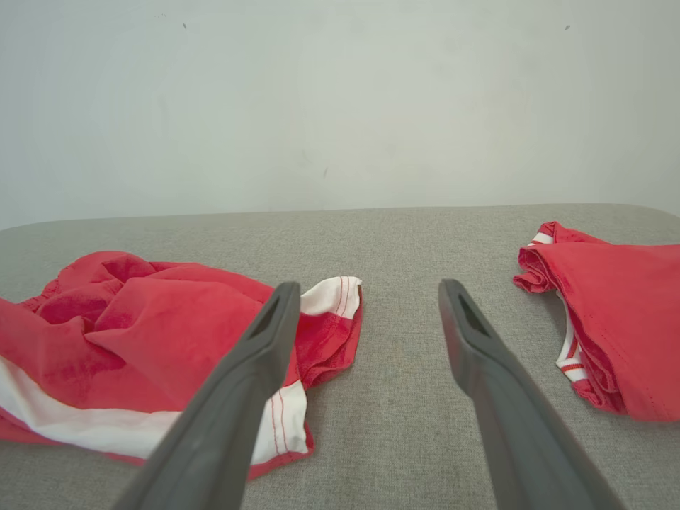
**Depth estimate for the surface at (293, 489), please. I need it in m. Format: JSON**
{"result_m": 0.172}

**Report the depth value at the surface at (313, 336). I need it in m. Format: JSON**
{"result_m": 0.233}

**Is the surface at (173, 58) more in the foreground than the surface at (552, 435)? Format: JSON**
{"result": false}

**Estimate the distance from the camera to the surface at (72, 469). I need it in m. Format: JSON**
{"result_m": 0.202}

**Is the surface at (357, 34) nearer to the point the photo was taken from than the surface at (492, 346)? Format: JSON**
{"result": false}

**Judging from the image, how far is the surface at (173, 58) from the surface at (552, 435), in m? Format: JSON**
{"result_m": 0.717}

